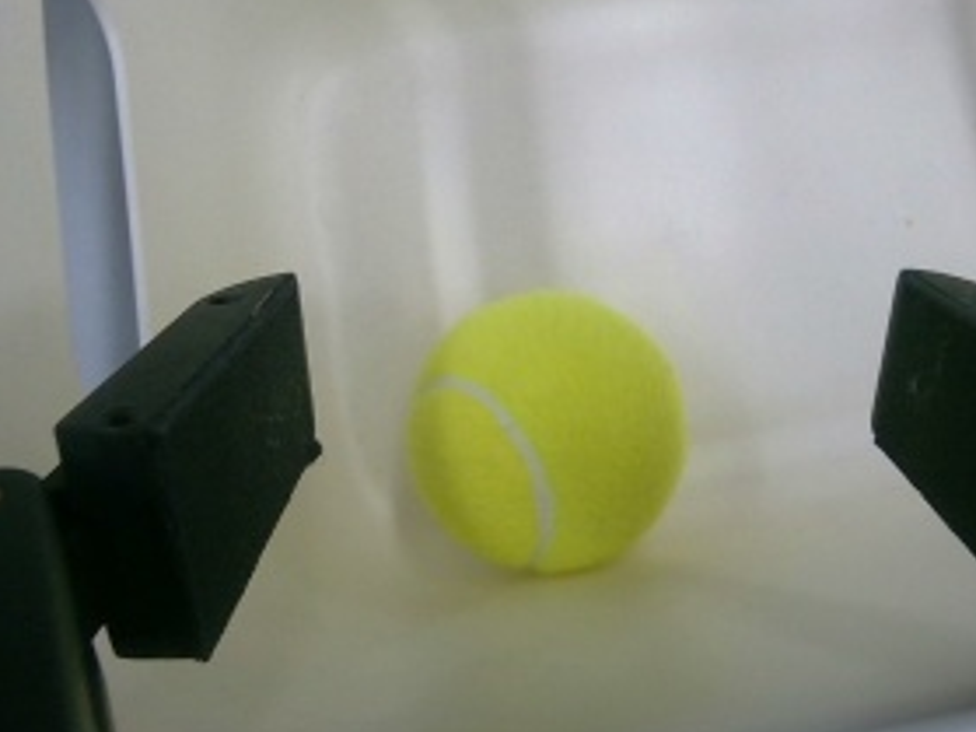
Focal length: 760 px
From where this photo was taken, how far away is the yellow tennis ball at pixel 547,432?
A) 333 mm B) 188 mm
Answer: B)
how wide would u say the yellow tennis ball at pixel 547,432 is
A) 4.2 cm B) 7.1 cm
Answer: B)
